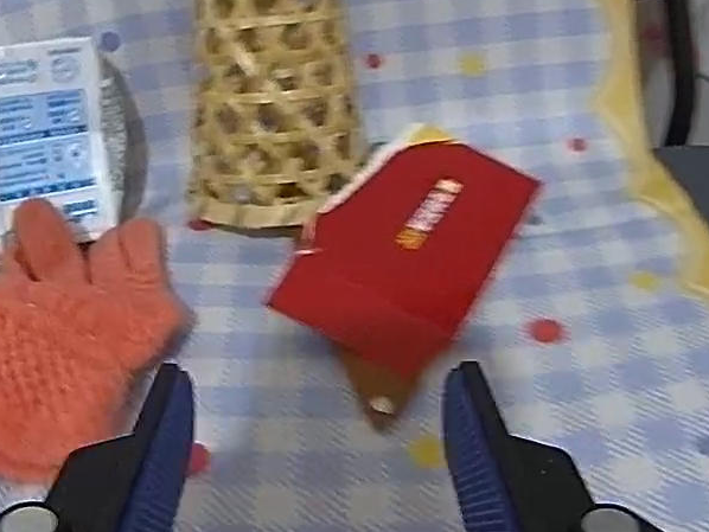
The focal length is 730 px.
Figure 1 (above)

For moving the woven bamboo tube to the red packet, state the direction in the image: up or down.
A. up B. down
B

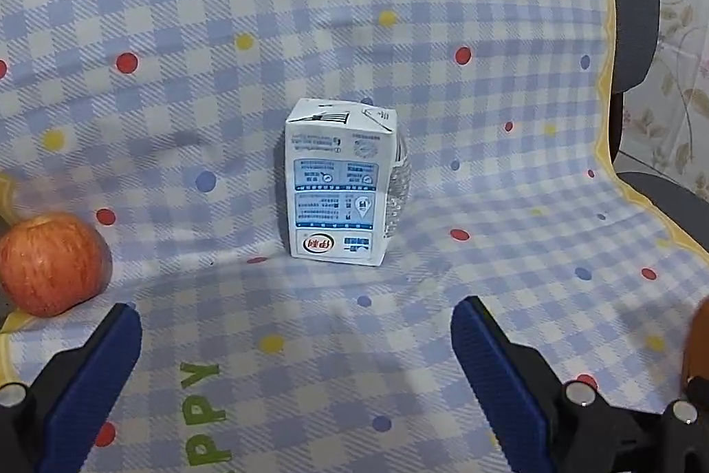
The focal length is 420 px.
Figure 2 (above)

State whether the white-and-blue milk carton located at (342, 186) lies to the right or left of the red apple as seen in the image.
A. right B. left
A

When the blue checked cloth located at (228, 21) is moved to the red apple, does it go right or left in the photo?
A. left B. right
A

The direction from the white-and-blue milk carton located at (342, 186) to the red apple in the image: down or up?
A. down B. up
A

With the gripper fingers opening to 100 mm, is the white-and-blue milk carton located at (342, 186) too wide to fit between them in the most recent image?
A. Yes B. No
B

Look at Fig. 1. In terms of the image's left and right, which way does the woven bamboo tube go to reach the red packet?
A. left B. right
B

